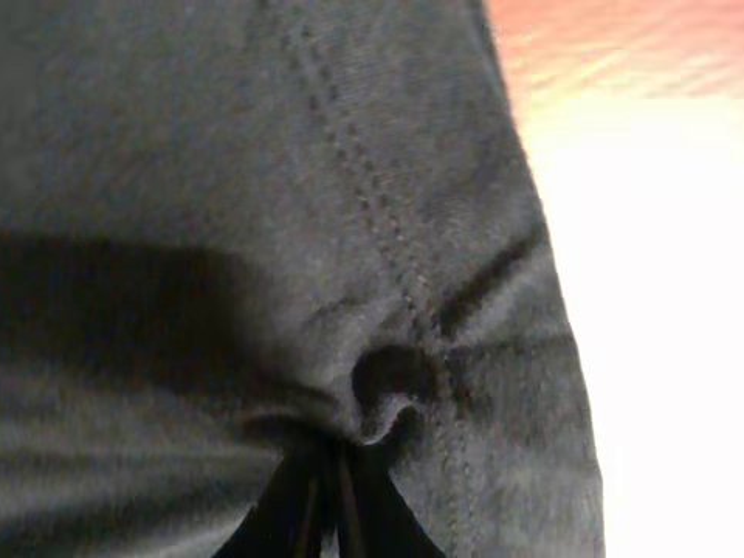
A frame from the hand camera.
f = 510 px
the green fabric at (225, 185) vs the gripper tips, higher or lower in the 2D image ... higher
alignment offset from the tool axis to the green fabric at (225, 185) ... left: 0.017 metres, up: 0.050 metres
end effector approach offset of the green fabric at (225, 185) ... 0.012 metres
